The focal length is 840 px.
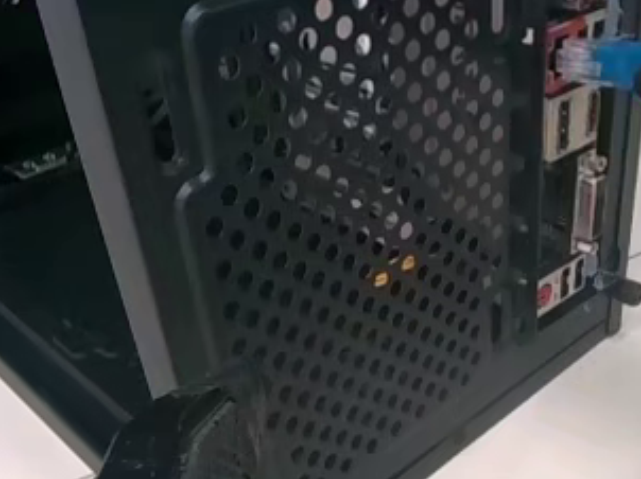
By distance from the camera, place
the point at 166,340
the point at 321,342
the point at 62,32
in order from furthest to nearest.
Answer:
the point at 321,342
the point at 166,340
the point at 62,32

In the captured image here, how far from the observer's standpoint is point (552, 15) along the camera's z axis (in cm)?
23.8

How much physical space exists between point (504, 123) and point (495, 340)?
73 millimetres

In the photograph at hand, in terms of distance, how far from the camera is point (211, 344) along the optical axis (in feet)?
0.631

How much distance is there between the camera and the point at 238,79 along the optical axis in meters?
0.176

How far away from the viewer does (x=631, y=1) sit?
26.0 cm

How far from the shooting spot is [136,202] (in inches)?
6.71

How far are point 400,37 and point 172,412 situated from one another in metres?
0.140

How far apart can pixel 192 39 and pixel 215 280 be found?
2.05 inches

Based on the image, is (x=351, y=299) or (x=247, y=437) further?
(x=351, y=299)

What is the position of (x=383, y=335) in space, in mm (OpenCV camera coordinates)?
(18, 27, 232)

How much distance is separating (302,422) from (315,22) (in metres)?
0.101

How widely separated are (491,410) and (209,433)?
0.712 ft

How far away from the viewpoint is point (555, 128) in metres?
0.256

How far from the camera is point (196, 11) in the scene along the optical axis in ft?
0.543

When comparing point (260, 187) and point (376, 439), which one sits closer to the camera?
point (260, 187)

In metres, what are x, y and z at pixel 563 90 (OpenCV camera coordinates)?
(0.074, -0.045, 0.254)

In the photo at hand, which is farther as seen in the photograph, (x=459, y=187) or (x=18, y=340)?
(x=18, y=340)

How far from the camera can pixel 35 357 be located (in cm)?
33.7

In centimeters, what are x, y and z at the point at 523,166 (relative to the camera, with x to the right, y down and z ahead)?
(6.1, -2.2, 25.1)

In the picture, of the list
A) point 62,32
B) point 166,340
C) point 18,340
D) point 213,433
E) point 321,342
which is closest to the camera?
point 213,433

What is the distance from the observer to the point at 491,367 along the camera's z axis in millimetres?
274

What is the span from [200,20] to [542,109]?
0.392 ft
